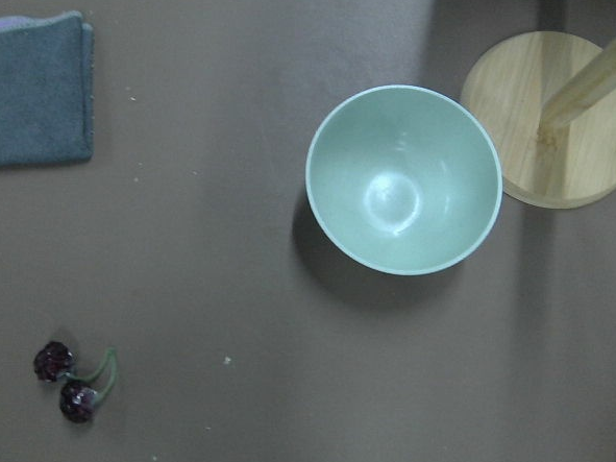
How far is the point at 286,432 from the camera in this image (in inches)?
13.64

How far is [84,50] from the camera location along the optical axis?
395 millimetres

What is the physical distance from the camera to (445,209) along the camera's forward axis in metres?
0.362

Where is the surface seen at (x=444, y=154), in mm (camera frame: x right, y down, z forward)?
(103, -57, 362)

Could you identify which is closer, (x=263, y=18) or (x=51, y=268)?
(x=51, y=268)

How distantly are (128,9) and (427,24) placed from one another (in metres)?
0.254

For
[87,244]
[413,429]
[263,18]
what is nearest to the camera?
[413,429]

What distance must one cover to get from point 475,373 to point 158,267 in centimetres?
25.1

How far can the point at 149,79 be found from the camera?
0.398 meters

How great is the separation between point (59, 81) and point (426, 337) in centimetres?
34.9

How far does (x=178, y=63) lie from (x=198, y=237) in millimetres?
148

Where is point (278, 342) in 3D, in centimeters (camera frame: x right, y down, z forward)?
(-2.2, 8.3, 35.9)

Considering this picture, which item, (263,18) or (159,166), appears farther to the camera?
(263,18)

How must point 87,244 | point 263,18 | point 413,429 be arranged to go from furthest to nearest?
1. point 263,18
2. point 87,244
3. point 413,429

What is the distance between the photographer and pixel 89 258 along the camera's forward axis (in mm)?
369

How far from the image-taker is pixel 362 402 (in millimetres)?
351

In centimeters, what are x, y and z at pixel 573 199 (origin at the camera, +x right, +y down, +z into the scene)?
(20.8, -2.5, 37.6)

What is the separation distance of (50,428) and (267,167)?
0.248 m

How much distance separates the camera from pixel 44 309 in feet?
1.184

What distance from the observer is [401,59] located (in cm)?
40.5

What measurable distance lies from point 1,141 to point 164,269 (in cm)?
16.0

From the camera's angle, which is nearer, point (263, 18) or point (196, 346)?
point (196, 346)

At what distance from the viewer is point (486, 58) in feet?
1.300
